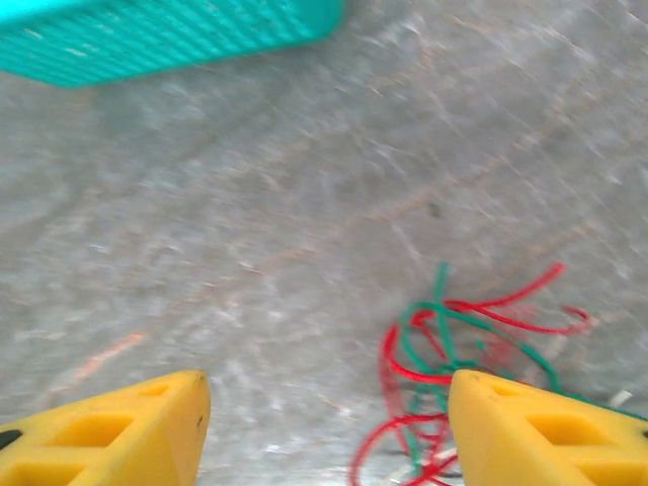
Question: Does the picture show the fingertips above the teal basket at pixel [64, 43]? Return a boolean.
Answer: False.

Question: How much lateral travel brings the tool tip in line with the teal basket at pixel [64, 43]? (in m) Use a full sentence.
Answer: Measured sideways from the fingers, the position of the teal basket at pixel [64, 43] is 0.127 m to the left.

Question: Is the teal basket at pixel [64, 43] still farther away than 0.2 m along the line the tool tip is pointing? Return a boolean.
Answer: false

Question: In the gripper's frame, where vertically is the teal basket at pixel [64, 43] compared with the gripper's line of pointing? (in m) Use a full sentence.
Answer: Measured in the wrist cam image, the teal basket at pixel [64, 43]'s vertical distance from the end effector's aim line is 0.075 m up.

